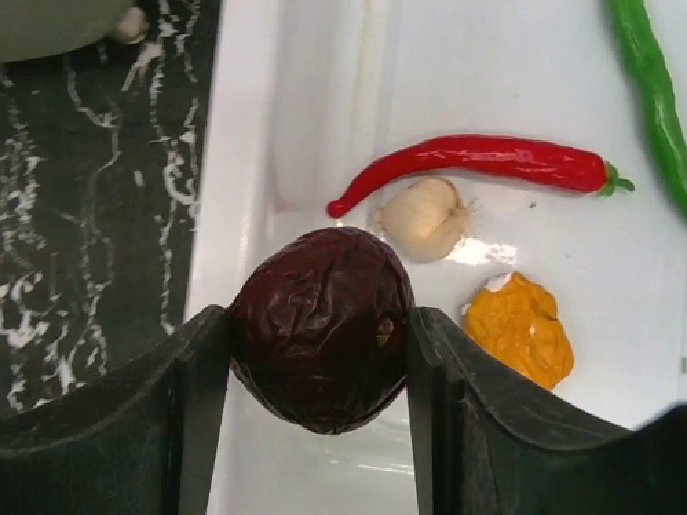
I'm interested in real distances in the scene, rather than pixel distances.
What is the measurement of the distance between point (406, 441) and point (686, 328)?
0.585 ft

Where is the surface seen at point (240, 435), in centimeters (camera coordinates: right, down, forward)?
(-3.9, 6.7, 22.5)

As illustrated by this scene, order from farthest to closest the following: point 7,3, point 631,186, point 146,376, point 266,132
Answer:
point 631,186 → point 7,3 → point 266,132 → point 146,376

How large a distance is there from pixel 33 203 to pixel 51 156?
0.031 metres

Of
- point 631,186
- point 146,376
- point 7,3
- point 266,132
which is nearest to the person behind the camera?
point 146,376

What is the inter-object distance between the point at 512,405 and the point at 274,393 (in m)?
0.067

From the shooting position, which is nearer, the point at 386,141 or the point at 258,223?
the point at 258,223

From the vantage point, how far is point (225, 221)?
0.216 meters

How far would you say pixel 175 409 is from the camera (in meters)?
0.093

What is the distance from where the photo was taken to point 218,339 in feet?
0.413

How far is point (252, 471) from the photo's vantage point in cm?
24.0

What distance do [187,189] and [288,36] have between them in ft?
0.512

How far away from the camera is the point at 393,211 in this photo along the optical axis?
0.328 meters

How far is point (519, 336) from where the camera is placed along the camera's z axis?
33.2 cm

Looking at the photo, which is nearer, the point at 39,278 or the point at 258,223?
the point at 258,223

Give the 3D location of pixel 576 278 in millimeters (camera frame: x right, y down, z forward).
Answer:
(138, 13, 352)

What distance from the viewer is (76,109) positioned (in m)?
0.366

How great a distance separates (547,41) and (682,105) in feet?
0.298

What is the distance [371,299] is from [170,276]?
251mm

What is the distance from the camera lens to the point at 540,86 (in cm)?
36.0

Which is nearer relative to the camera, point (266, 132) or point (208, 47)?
point (266, 132)

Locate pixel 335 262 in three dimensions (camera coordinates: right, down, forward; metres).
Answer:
(-0.002, 0.001, 0.138)

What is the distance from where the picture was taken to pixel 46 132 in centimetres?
36.6
